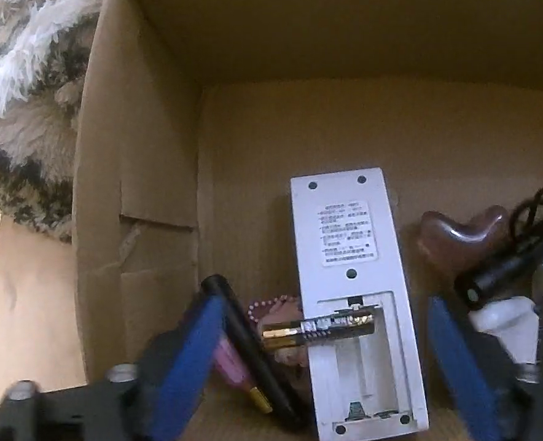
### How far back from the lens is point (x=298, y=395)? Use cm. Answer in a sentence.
From the viewpoint of this photo, point (x=298, y=395) is 16.1 centimeters away.

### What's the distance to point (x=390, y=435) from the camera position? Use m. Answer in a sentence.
Relative to the camera, point (x=390, y=435) sits at a depth of 0.126 meters.

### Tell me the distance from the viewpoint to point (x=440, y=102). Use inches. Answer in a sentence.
Along the camera's viewing axis, point (x=440, y=102) is 7.2 inches out.

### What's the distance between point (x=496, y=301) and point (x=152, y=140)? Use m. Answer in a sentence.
The vector from point (x=496, y=301) to point (x=152, y=140) has a length of 0.165 meters.

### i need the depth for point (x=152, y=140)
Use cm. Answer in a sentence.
Measured from the camera, point (x=152, y=140) is 14.3 centimeters away.

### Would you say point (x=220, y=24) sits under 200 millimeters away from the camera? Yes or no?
Yes

